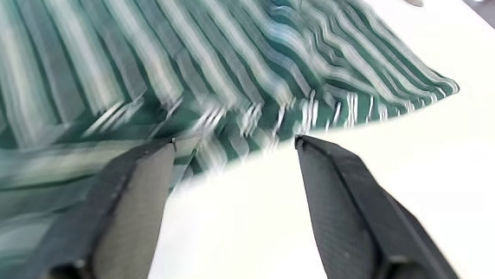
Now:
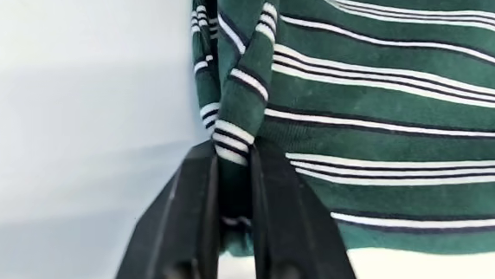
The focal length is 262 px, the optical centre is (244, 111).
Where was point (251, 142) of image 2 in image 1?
moved
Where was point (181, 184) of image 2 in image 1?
on the gripper
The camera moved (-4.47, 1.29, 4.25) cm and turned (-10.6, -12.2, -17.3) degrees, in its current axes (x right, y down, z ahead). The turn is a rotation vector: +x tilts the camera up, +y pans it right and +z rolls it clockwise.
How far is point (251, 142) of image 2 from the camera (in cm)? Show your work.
In image 1: it moved, so can't triangulate
Estimated depth: about 8.3 cm
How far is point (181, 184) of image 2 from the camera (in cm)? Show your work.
In image 1: it moves with the camera, so can't triangulate
Estimated depth: about 6.7 cm
